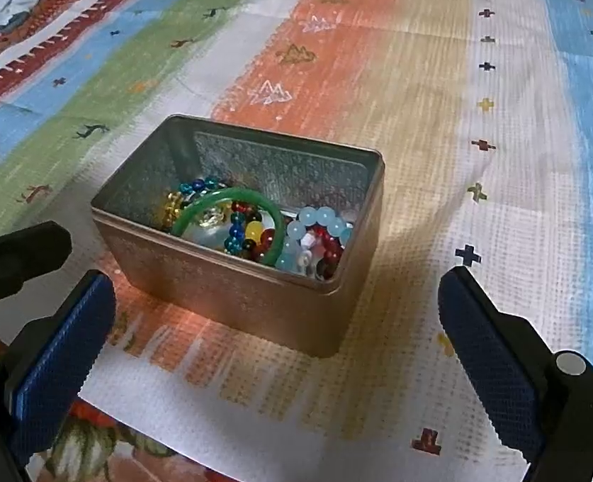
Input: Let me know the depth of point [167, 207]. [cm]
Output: 28.0
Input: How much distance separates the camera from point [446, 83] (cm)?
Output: 35.8
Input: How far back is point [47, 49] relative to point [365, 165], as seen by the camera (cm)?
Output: 26.1
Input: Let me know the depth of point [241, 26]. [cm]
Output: 45.4
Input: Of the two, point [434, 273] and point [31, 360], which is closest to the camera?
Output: point [31, 360]
